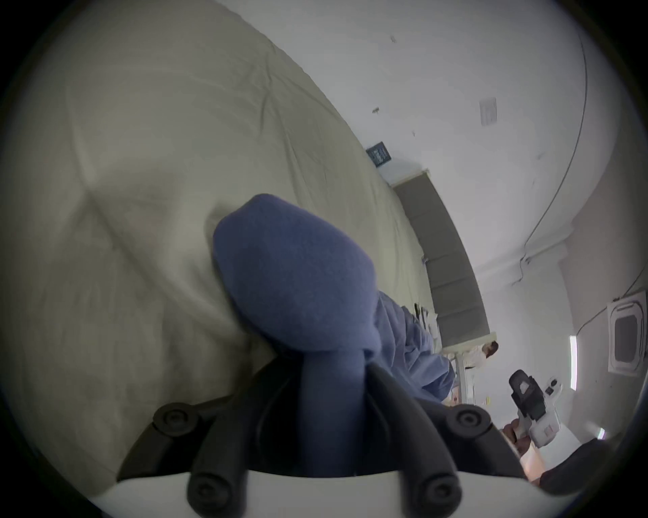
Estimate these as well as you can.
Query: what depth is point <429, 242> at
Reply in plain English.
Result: Looking through the camera, point <429, 242> is about 1.056 metres away.
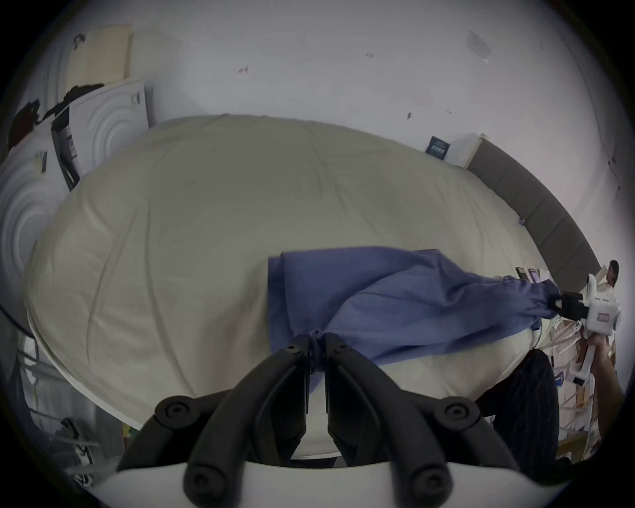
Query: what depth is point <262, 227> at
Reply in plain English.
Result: Looking through the camera, point <262, 227> is about 0.296 metres away.
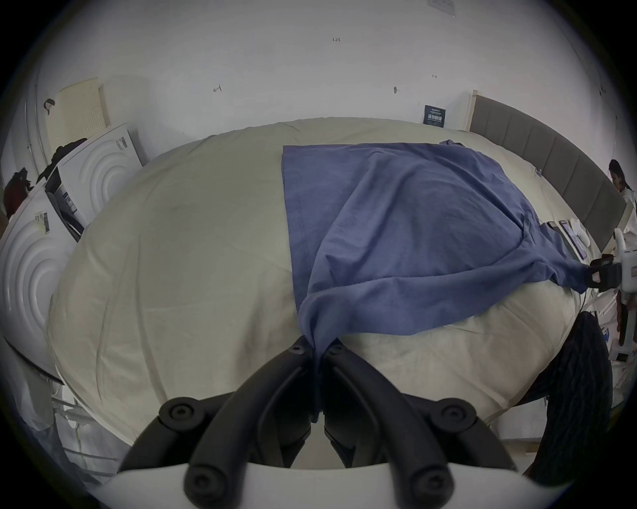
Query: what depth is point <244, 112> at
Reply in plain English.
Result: Looking through the camera, point <244, 112> is about 0.783 metres away.
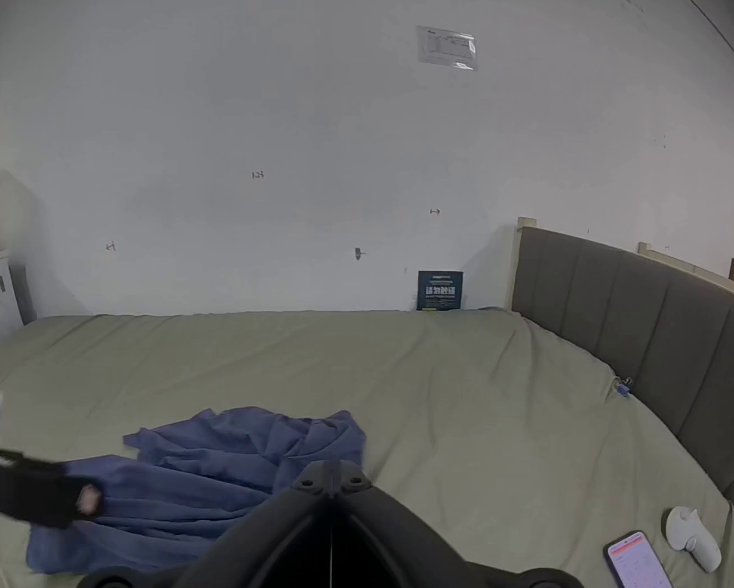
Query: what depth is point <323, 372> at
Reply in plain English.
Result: Looking through the camera, point <323, 372> is about 0.647 metres away.
